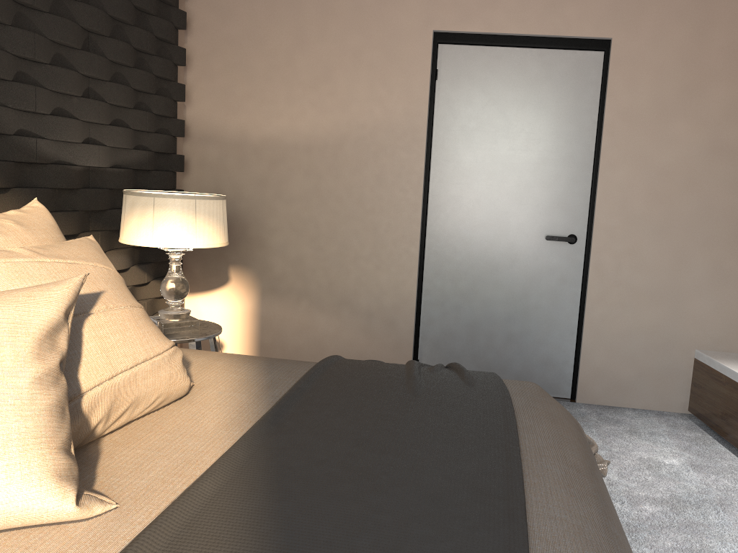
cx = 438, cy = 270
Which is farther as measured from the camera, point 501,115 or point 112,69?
point 501,115

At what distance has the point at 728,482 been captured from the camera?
281 cm

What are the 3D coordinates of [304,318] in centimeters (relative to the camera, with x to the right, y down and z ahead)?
(-82, 30, 389)

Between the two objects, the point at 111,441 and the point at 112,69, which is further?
the point at 112,69

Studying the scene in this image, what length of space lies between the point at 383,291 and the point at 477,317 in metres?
0.59

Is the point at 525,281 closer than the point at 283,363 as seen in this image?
No

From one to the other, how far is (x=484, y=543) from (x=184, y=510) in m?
0.51

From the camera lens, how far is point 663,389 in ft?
12.1

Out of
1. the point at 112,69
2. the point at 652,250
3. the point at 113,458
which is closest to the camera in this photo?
the point at 113,458

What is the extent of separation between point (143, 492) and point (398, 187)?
108 inches

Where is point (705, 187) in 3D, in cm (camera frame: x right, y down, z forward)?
(149, -46, 354)

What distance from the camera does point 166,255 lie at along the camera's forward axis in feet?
11.7

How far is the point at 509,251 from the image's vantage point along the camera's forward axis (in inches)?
148

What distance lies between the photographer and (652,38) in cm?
348

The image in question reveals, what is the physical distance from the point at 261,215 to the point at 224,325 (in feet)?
2.40

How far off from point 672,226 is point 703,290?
16.0 inches

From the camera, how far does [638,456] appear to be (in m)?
3.04

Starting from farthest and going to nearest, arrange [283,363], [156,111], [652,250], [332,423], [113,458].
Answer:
[652,250] → [156,111] → [283,363] → [332,423] → [113,458]

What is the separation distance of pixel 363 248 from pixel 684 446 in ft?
6.76

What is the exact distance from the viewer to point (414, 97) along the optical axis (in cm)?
366

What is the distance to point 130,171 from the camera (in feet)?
10.4

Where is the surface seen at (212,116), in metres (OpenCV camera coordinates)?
(-1.36, -0.92, 3.80)

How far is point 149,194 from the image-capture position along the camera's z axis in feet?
8.73
